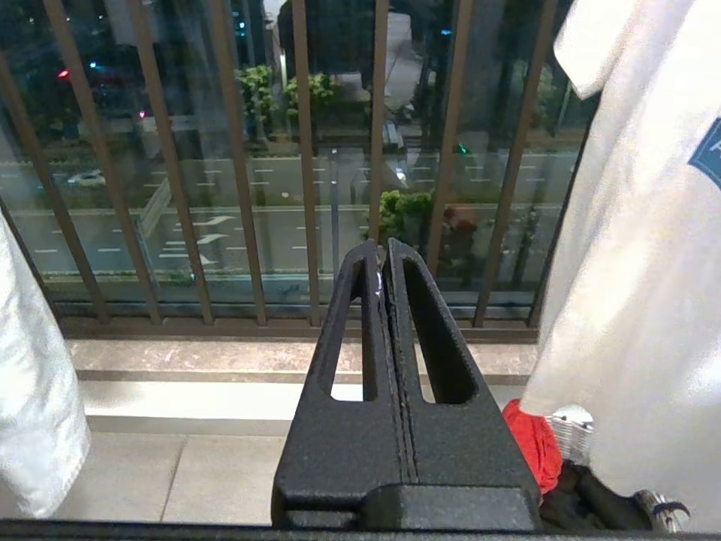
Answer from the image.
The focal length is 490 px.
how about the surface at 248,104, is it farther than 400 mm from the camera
yes

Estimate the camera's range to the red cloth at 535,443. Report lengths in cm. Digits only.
88.9

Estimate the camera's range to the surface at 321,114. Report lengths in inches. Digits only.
36.1

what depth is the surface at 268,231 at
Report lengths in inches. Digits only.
42.6

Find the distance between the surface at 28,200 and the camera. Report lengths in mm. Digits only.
1047

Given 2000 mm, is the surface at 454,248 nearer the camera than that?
yes

